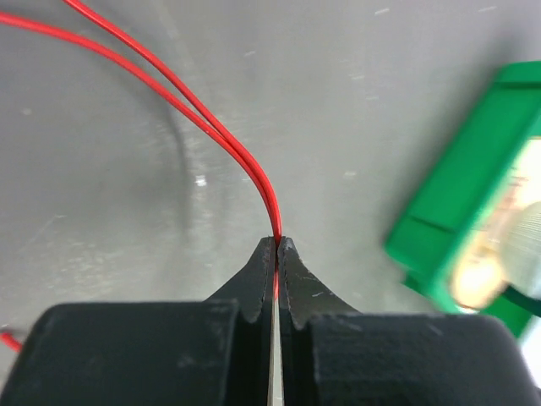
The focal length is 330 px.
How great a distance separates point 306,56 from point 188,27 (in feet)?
0.23

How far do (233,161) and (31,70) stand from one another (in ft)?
0.31

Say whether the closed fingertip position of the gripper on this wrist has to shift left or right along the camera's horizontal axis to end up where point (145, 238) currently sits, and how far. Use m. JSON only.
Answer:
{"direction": "left", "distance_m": 0.067}

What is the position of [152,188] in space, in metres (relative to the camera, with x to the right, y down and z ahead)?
(-0.060, -0.008, 0.162)

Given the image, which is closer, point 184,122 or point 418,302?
point 184,122

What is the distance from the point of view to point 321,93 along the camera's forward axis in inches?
8.00

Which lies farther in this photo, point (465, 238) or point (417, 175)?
point (417, 175)

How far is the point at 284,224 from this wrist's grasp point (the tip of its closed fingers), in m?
0.07

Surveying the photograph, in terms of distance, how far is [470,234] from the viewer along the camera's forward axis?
0.24m

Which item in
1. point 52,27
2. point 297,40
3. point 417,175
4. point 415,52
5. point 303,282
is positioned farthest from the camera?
point 417,175

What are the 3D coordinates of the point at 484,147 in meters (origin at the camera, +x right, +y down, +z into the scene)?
(0.175, -0.047, 0.273)

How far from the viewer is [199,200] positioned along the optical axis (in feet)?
0.59

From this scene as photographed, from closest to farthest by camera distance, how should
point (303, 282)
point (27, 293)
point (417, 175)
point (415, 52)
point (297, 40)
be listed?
point (303, 282)
point (27, 293)
point (297, 40)
point (415, 52)
point (417, 175)

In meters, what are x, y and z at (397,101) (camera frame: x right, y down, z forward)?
(0.092, -0.076, 0.247)

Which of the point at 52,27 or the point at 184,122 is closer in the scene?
the point at 52,27

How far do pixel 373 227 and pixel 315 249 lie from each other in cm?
6.4

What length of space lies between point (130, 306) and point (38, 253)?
14.0cm

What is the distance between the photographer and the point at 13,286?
0.463 ft

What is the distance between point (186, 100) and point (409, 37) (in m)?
0.17

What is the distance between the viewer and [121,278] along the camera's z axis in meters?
0.17

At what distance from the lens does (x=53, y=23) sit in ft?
0.40

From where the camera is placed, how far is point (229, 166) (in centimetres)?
18.3

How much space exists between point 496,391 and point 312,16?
0.20m

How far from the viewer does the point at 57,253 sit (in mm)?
147

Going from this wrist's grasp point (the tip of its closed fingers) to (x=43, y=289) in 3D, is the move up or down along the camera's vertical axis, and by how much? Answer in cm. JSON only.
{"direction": "down", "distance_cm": 2.0}

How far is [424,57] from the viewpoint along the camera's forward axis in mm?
248

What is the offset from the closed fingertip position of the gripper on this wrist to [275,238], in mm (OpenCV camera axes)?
(-1, -5, -9)
